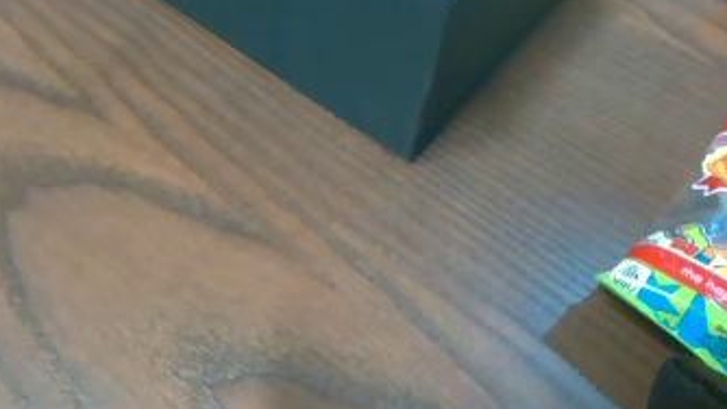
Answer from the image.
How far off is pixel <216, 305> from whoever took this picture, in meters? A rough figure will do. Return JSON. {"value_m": 0.22}
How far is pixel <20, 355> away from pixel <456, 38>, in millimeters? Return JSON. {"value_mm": 161}
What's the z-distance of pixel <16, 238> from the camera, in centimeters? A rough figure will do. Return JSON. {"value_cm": 22}
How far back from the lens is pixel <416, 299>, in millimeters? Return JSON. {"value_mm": 229}
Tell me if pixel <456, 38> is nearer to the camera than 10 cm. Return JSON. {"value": false}
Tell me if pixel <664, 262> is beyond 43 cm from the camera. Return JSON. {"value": false}
